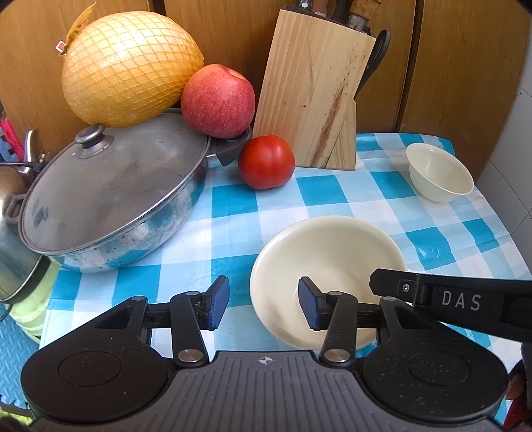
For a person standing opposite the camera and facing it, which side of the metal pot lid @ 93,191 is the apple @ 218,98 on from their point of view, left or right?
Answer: left
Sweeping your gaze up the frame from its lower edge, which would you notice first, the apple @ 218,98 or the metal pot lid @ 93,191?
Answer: the metal pot lid
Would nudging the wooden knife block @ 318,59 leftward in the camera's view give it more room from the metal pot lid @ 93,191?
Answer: no
